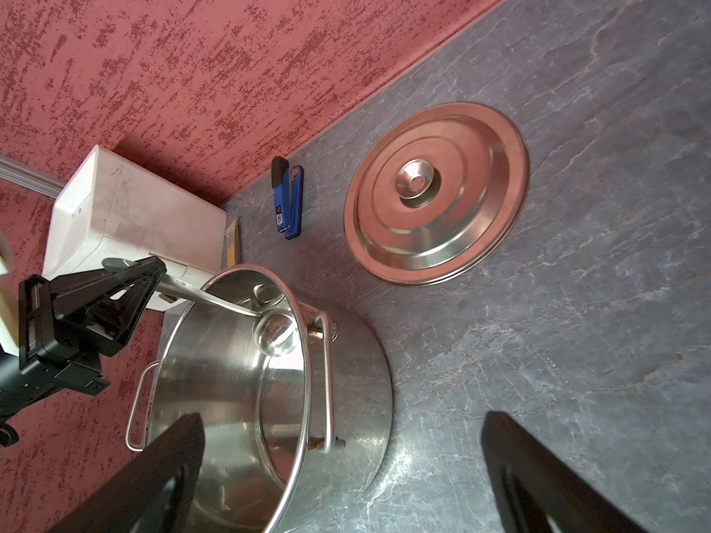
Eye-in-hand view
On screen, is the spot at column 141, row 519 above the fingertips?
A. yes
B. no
B
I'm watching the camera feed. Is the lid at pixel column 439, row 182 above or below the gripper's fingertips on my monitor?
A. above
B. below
A
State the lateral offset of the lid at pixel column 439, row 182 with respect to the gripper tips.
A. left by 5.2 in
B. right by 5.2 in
B
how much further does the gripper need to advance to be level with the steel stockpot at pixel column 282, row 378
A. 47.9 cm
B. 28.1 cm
B
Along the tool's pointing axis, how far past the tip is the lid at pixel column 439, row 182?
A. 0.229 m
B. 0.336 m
B
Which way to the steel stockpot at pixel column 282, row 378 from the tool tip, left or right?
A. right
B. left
B
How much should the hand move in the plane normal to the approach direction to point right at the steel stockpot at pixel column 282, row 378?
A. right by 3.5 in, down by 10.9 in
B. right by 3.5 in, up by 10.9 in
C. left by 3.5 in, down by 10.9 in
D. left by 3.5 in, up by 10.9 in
C
